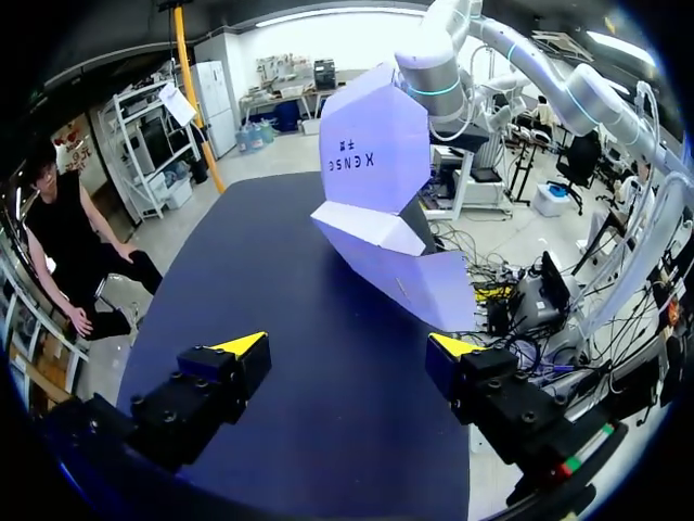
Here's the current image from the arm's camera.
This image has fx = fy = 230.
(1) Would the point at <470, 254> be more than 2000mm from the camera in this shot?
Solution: no
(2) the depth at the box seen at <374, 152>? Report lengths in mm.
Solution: 222mm
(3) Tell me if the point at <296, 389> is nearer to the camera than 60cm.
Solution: yes
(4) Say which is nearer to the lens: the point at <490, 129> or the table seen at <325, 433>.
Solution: the table seen at <325, 433>
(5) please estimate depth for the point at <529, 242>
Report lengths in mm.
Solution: 1498mm
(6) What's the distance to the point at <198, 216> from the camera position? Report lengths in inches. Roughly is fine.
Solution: 84in
